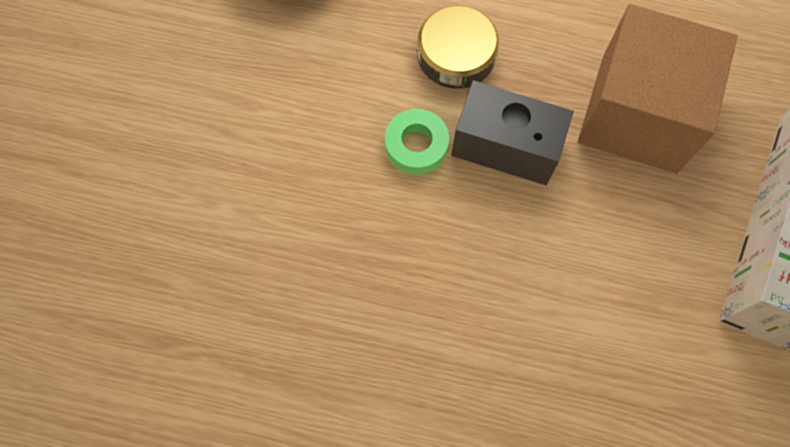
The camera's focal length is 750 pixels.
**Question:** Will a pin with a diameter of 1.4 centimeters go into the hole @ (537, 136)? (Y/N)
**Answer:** N.

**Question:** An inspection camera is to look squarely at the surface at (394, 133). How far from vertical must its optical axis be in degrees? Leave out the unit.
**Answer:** 0

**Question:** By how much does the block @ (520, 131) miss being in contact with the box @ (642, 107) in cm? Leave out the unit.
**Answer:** 1.7

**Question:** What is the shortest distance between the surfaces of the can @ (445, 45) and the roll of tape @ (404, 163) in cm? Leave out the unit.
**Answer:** 4.0

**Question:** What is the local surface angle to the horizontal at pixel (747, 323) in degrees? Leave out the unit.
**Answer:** 90

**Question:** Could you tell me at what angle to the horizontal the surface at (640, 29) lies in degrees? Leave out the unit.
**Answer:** 0

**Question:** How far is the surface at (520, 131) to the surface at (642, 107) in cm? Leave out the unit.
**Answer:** 11.2

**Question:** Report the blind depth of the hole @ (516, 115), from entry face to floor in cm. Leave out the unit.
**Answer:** 1.4

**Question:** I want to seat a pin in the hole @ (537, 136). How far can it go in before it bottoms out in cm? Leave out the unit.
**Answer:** 1.1

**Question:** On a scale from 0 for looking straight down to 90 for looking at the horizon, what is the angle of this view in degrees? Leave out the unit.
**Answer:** 19

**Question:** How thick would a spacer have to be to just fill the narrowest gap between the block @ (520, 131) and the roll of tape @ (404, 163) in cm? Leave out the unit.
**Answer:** 0.5

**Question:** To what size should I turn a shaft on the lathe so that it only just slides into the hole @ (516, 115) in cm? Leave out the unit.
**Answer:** 2.8

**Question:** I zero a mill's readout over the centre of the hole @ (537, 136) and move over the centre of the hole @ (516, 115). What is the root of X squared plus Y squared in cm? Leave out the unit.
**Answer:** 2.9

